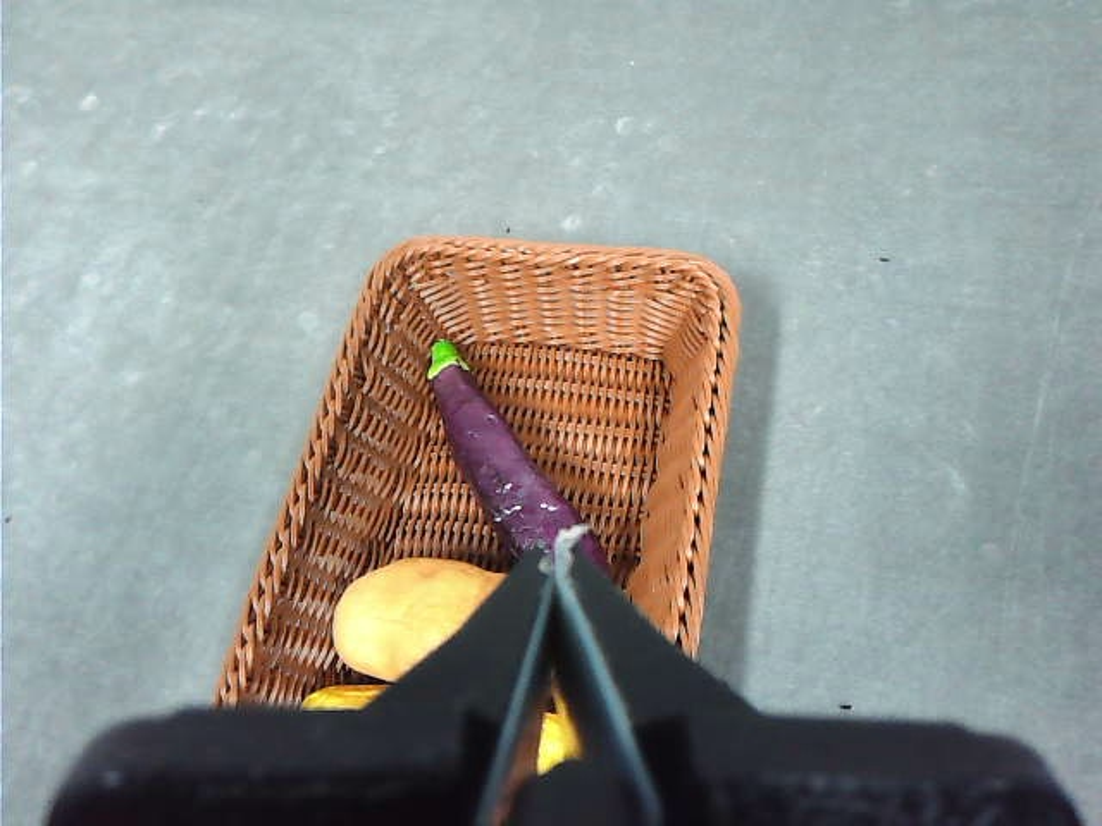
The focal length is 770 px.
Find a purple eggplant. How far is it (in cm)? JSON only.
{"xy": [526, 506], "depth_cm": 35.2}
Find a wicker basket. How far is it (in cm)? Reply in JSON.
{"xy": [603, 348], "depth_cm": 43.0}
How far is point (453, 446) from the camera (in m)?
0.384
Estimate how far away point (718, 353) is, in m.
0.368
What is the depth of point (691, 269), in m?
0.380
